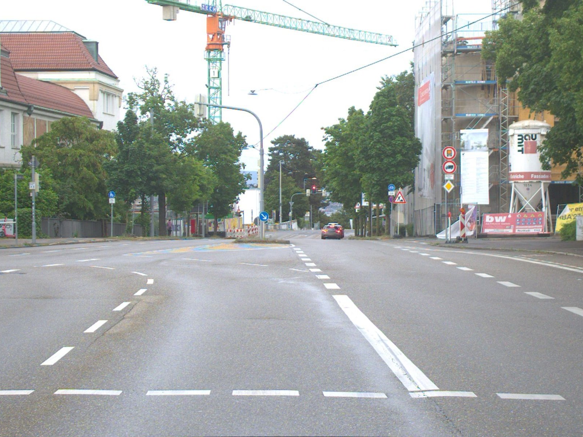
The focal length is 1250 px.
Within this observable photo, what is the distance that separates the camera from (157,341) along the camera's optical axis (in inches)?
537

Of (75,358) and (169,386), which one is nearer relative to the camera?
(169,386)

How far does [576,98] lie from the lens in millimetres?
44905

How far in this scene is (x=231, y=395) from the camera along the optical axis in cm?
995

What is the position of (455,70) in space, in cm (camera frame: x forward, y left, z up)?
(7791, -1024, 915)

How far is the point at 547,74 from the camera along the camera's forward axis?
46.5 meters

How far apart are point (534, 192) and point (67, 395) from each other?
6345 cm

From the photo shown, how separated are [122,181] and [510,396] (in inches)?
2721

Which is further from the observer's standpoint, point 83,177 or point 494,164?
point 83,177

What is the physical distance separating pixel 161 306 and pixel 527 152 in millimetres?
55220

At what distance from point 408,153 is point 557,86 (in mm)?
29453

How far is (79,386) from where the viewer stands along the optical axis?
33.5ft

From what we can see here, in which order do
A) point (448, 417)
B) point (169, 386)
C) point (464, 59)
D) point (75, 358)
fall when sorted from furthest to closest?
point (464, 59) → point (75, 358) → point (169, 386) → point (448, 417)

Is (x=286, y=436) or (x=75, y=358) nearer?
(x=286, y=436)

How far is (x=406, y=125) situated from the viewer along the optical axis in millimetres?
75698

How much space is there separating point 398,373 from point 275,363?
1.23 meters

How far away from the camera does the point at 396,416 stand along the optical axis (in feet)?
29.7

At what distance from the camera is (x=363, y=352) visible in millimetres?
12747

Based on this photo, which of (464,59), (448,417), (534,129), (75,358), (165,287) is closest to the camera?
(448,417)

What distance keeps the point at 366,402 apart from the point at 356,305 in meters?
9.03

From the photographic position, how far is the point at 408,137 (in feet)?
249

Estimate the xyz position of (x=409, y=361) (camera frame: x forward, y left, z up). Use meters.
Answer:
(12.04, -1.14, -1.37)

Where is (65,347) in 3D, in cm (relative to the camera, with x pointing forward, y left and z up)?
(1320, 240, -135)
